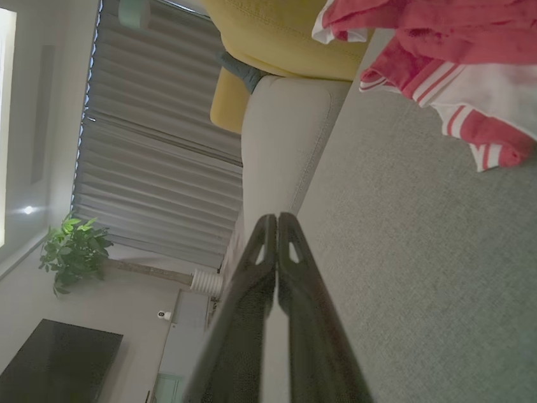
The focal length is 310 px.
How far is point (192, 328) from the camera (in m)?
2.90
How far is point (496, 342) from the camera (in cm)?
14.0
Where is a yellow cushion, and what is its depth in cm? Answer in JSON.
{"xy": [230, 102], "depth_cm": 281.7}
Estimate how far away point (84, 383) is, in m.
2.35
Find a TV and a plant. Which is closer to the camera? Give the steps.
TV: pixel (54, 373), depth ≈ 234.5 cm
Plant: pixel (74, 249), depth ≈ 325.3 cm
Compare the depths: 234.5 < 325.3
Closer to the camera: TV
